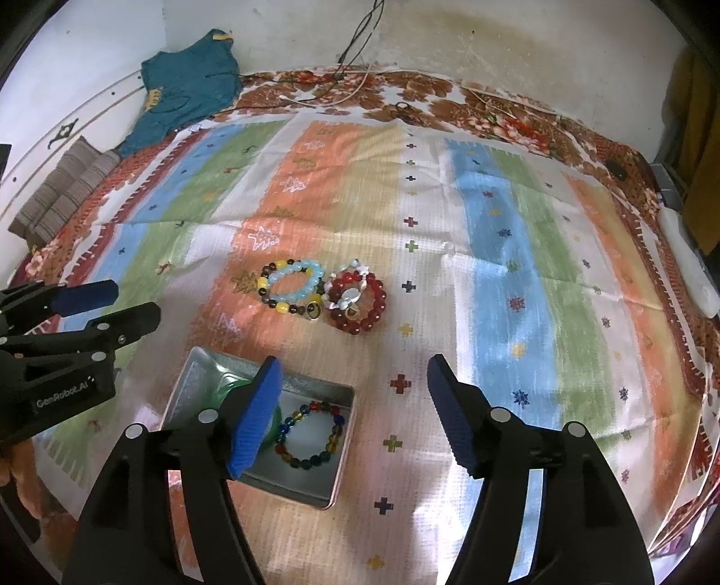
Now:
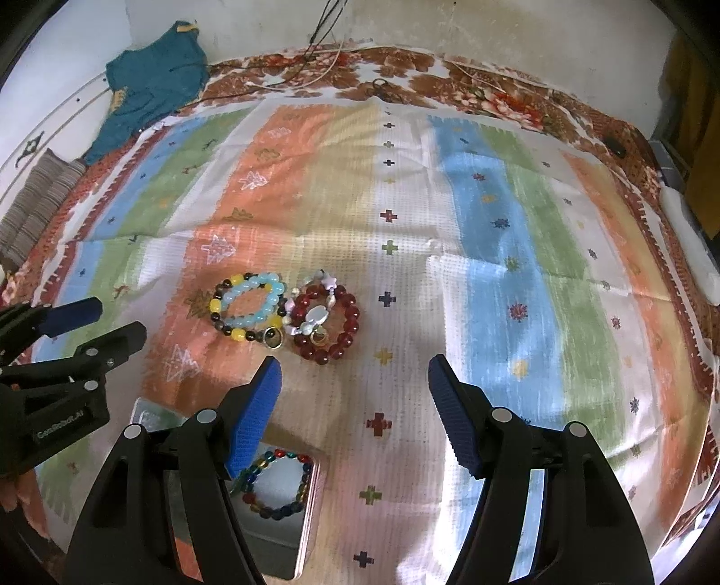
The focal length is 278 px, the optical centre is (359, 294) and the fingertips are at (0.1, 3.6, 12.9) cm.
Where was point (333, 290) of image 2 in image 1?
[365, 276]
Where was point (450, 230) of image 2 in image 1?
[461, 235]
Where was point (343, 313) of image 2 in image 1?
[372, 295]
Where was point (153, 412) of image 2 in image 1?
[202, 364]
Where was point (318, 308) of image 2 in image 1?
[351, 290]
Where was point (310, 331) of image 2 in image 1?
[346, 306]
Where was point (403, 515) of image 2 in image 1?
[420, 462]
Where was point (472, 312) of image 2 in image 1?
[478, 301]
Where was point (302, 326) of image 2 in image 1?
[339, 302]
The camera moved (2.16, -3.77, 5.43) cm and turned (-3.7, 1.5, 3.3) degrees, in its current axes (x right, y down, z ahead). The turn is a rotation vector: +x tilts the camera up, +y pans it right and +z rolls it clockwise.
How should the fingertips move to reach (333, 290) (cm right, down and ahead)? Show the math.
In image 1: (365, 276)
Lens distortion: small
Without the rotation = (365, 276) rotated by (3.7, -1.5, -3.3) degrees = (356, 258)
Parallax in y = 258 − 290 = -32 px
Pixels from centre = 258 − 294 = -36 px
Depth = (focal length × move down − pixels from centre × move ahead) ÷ parallax = (278 × (-3.77) − (-36) × 5.43) ÷ (-32) = (-1048.06 − (-195.48)) ÷ (-32) = -852.58 ÷ (-32) = 26.6 cm
Right of the camera = (x − centre x) × depth ÷ focal length = (333 − 359) × 26.6 ÷ 278 = -2.5 cm
Down from the camera = (y − centre y) × depth ÷ focal length = (290 − 294) × 26.6 ÷ 278 = -0.4 cm
From the fingertips = (right, down, depth) − fingertips = (-2.5, -0.4, 26.6) − (0.1, 3.6, 12.9) = (-2.6, -4.0, 13.7) cm
Between the fingers? no
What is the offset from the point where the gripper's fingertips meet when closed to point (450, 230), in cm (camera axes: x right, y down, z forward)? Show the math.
In image 1: (461, 235)
Lens distortion: too large to triangulate
Depth by eye ≈ 31.0 cm
Right of the camera ≈ 10.8 cm
Down from the camera ≈ -7.6 cm
From the fingertips = (right, down, depth) − fingertips = (10.8, -7.6, 31.0) − (0.1, 3.6, 12.9) = (10.7, -11.2, 18.1) cm
Between the fingers? no
